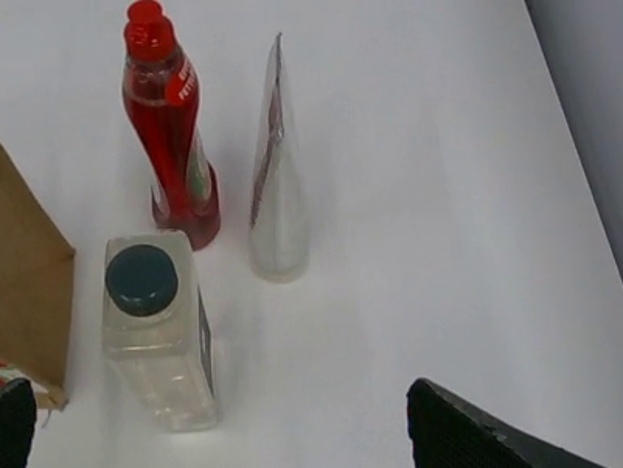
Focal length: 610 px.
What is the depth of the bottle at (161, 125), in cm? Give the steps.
Physical span ≈ 3.9 cm
Opposite edges: (135, 131), (195, 119)
Span in pixels = √((195 − 135)² + (131 − 119)²) = 61 px
Distance from the camera = focal length × physical span ÷ span in pixels = 610 × 3.9 ÷ 61 = 39.0 cm
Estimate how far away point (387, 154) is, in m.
0.54
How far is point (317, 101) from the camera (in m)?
0.57
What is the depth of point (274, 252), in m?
0.44
